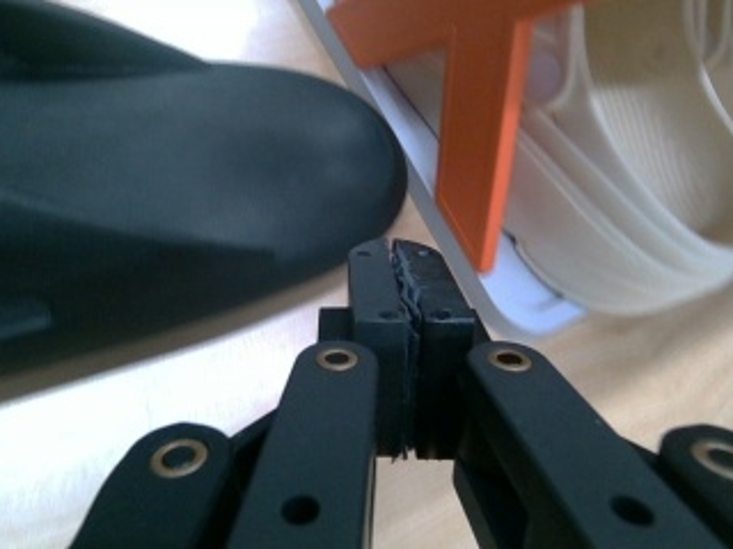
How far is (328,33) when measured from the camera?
239 mm

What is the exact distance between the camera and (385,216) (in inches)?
7.22

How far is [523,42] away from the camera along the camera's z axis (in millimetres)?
152

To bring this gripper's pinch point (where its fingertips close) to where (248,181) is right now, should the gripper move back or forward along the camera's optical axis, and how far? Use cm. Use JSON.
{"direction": "forward", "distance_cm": 5.2}

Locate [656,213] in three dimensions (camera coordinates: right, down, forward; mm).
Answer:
(97, -20, 170)

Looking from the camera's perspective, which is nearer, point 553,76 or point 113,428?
point 113,428

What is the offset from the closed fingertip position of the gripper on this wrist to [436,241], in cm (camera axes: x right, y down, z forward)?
(2.5, -1.6, 10.0)

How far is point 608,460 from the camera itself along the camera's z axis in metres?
0.055

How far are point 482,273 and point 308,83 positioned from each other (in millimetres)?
100

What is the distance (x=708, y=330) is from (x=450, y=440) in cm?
22.0

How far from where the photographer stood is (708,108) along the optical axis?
207mm

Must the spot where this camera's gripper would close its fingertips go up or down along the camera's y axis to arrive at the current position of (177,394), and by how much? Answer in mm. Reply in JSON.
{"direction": "down", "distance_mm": 36}

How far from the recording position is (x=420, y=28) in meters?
0.184

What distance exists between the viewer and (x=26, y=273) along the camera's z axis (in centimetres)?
12.3

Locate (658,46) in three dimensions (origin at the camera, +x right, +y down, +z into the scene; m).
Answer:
(0.119, -0.093, 0.208)

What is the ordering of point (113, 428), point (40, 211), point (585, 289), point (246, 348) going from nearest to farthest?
point (40, 211) → point (113, 428) → point (246, 348) → point (585, 289)

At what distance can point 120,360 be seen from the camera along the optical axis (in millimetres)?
152

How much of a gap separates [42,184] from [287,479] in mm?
136

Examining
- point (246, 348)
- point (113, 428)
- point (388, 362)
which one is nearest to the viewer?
point (388, 362)

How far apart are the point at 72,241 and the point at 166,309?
0.110 feet

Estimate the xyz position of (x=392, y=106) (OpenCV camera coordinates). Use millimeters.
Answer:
(11, -75, 223)

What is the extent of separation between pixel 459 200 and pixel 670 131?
0.335 ft

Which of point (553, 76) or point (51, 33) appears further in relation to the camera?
point (553, 76)

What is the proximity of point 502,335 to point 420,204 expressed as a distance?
0.064m

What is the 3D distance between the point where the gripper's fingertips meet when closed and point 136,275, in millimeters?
72

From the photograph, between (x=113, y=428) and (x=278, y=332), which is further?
(x=278, y=332)

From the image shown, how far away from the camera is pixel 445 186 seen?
198 millimetres
